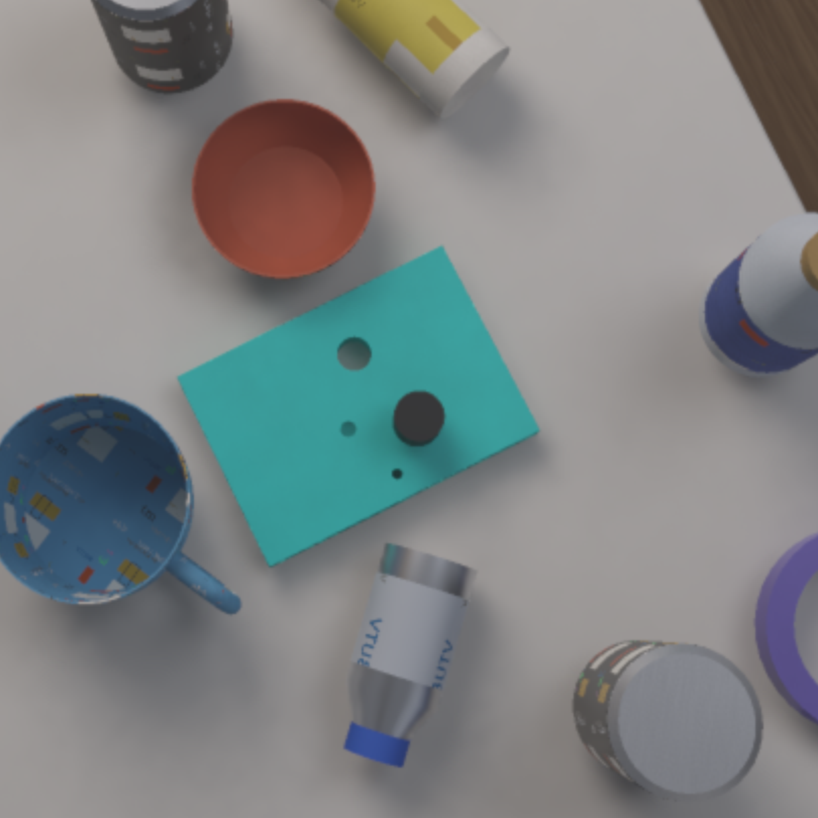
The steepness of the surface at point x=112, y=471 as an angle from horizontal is 0°.
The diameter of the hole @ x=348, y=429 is 0.8cm.
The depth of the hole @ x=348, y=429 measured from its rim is 0.5cm.
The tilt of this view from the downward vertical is 7°.
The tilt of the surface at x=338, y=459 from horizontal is 0°.
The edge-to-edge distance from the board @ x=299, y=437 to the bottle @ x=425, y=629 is 1.6cm.
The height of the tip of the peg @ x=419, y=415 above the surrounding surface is 2.7cm.
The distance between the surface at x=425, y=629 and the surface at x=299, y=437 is 11.6cm.
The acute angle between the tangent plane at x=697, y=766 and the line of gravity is 90°.
